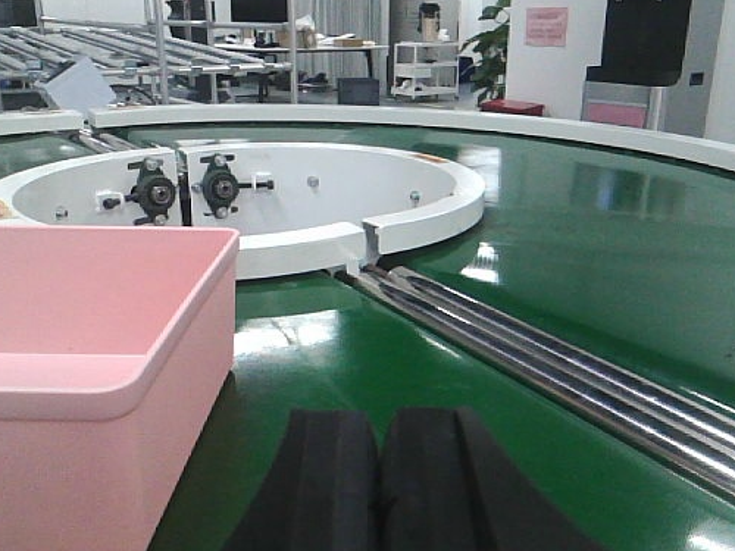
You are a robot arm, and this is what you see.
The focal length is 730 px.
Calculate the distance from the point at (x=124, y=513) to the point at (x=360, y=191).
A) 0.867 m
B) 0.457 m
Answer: A
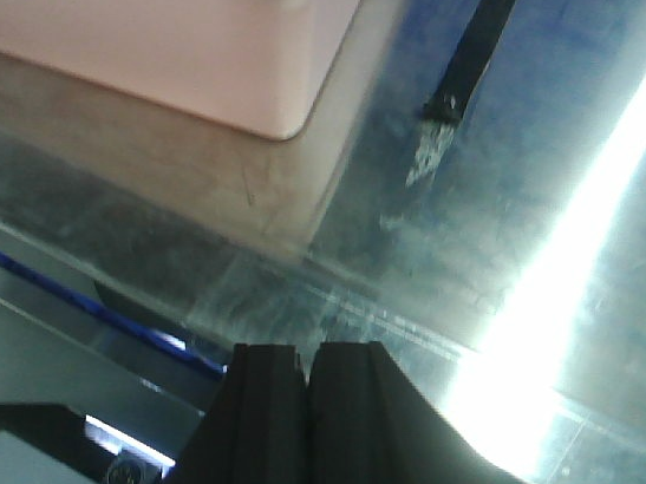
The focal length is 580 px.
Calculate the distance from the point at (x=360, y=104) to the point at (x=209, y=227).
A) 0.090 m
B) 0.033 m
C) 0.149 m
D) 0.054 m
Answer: A
